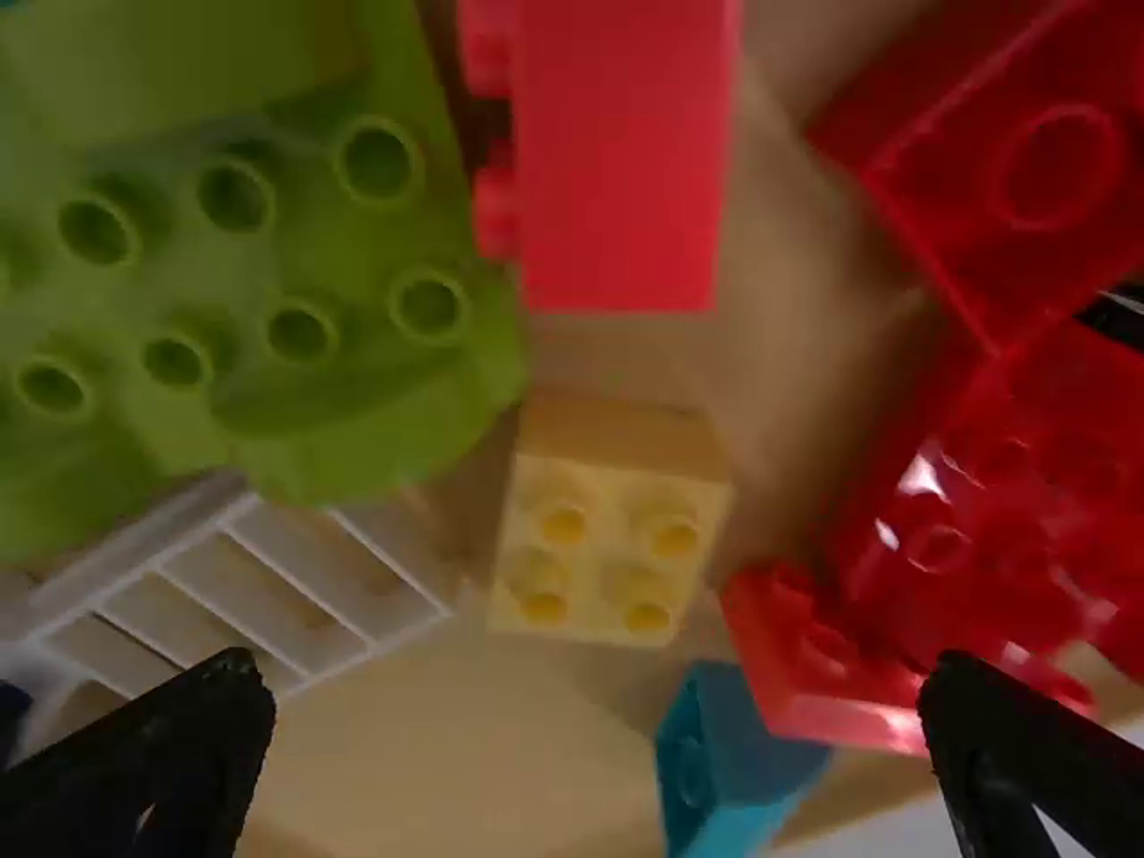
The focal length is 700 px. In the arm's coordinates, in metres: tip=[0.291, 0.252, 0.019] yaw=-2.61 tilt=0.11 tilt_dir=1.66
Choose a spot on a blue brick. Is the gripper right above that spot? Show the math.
Blue brick: pixel (723, 780)
Going straight down, the gripper lands at: (595, 595)
Gap right in the image ≈ 0.024 m
Gap up in the image ≈ -0.048 m
Image right, in the arm's axes = (cos(yaw), sin(yaw)) = (cos(-2.61), sin(-2.61)) = (-0.862, -0.507)
Image up, in the arm's axes = (-sin(yaw), cos(yaw)) = (0.507, -0.862)
Move = gap right × image right + gap up × image up = 0.024 × (-0.862, -0.507) + (-0.048) × (0.507, -0.862) = (-0.045, 0.029) m
Target = tip + move = (0.291, 0.252) + (-0.045, 0.029) = (0.246, 0.281) m
Length of the move = √((-0.045)² + 0.029²) = 0.054 m
Lined up (within 0.02 m)? 0.054 ≥ 0.02, so no
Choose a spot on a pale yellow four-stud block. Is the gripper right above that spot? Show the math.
Pale yellow four-stud block: pixel (612, 517)
Going straight down, the gripper lands at: (595, 595)
Gap right in the image ≈ 0.002 m
Gap up in the image ≈ 0.014 m
Image right, in the arm's axes = (cos(yaw), sin(yaw)) = (cos(-2.61), sin(-2.61)) = (-0.862, -0.507)
Image up, in the arm's axes = (-sin(yaw), cos(yaw)) = (0.507, -0.862)
Move = gap right × image right + gap up × image up = 0.002 × (-0.862, -0.507) + 0.014 × (0.507, -0.862) = (0.005, -0.013) m
Target = tip + move = (0.291, 0.252) + (0.005, -0.013) = (0.296, 0.239) m
Length of the move = √(0.005² + (-0.013)²) = 0.014 m
Lined up (within 0.02 m)? 0.014 < 0.02, so yes
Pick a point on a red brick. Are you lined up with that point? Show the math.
Red brick: pixel (619, 161)
Going straight down, the gripper lands at: (595, 595)
Gap right in the image ≈ 0.003 m
Gap up in the image ≈ 0.066 m
Image right, in the arm's axes = (cos(yaw), sin(yaw)) = (cos(-2.61), sin(-2.61)) = (-0.862, -0.507)
Image up, in the arm's axes = (-sin(yaw), cos(yaw)) = (0.507, -0.862)
Move = gap right × image right + gap up × image up = 0.003 × (-0.862, -0.507) + 0.066 × (0.507, -0.862) = (0.031, -0.058) m
Target = tip + move = (0.291, 0.252) + (0.031, -0.058) = (0.322, 0.194) m
Length of the move = √(0.031² + (-0.058)²) = 0.066 m
Lined up (within 0.02 m)? 0.066 ≥ 0.02, so no
